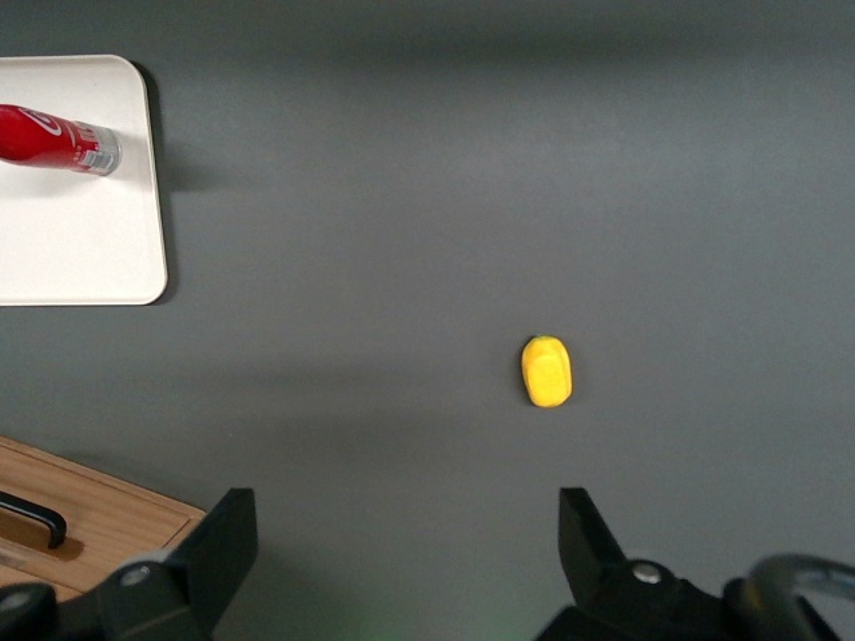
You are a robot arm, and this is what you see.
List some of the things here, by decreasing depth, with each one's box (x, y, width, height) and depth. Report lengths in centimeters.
1. white tray: [0, 55, 167, 251]; 58.2 cm
2. wooden drawer box: [0, 437, 204, 163]; 56.9 cm
3. yellow oval object: [521, 335, 51, 72]; 54.6 cm
4. red soda can: [0, 104, 122, 72]; 44.2 cm

